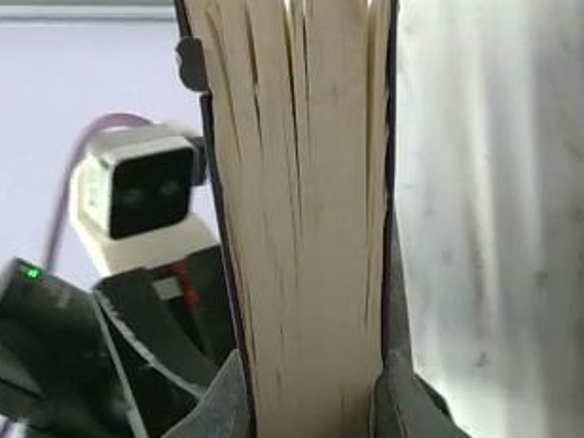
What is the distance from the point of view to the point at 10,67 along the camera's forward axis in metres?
0.915

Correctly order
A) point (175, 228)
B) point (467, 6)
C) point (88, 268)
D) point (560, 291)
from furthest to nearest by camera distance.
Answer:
point (88, 268)
point (175, 228)
point (467, 6)
point (560, 291)

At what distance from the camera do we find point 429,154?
1.156 ft

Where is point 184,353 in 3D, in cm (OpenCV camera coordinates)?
(-4.0, 5.1, 28.0)

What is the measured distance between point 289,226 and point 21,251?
836mm

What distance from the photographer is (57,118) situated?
917 millimetres

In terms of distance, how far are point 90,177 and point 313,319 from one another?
21.9cm

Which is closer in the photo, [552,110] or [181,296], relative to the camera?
[552,110]

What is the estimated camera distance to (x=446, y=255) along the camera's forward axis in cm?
33.5

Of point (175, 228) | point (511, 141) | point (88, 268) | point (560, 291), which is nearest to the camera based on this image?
point (560, 291)

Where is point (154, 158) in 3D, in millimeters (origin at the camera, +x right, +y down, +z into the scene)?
(-57, -25, 314)

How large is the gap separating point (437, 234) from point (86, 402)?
7.61 inches

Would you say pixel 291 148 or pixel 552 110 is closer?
pixel 291 148

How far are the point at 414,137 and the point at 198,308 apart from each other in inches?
5.51

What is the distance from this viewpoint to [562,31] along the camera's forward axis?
9.16 inches

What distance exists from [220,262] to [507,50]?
14.9cm

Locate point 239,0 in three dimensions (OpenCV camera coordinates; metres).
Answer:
(-0.008, -0.033, 0.113)

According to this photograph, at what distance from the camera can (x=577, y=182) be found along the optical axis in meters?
0.228

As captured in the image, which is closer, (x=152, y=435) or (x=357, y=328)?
(x=357, y=328)

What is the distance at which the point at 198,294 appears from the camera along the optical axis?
12.52 inches

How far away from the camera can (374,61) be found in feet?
0.387

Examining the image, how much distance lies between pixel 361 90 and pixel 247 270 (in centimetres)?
3.4

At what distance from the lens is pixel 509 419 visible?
0.281m
